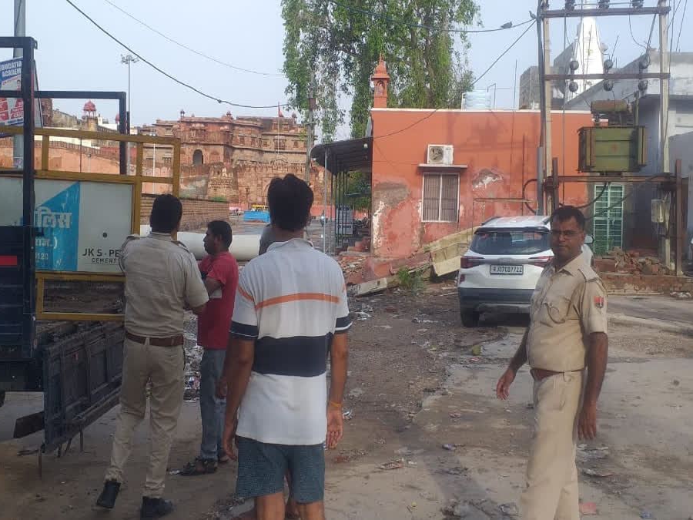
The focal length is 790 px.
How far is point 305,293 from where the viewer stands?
3146 millimetres

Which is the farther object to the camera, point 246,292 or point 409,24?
point 409,24

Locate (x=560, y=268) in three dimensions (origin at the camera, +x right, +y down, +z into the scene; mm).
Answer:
(1021, 40, 3766)

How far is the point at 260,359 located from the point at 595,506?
8.58 feet

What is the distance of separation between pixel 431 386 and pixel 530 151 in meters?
15.4

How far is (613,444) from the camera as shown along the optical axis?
5945 millimetres

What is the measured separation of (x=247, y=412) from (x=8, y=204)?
3015mm

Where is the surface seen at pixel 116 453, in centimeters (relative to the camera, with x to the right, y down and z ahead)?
(-136, 114, 467)

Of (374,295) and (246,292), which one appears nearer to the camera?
(246,292)

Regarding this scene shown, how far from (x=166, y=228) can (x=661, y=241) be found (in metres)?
14.5

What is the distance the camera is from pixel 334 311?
3.27 metres

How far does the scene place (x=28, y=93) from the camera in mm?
4446

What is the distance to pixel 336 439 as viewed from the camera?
330 centimetres

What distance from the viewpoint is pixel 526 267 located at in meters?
11.1

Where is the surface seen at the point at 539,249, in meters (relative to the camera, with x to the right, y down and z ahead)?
(2.73, -0.14, 11.20)

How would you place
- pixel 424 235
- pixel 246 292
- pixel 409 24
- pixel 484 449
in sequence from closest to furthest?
pixel 246 292 < pixel 484 449 < pixel 424 235 < pixel 409 24

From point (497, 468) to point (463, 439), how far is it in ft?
2.37

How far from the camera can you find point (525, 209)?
21.9 metres

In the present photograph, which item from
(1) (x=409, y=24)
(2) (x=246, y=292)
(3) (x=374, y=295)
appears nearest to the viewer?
(2) (x=246, y=292)

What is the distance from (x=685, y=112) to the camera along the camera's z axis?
2252 centimetres

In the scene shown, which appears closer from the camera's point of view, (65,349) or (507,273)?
(65,349)

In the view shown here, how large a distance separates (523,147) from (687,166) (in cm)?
428

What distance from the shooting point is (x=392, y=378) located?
8650 millimetres
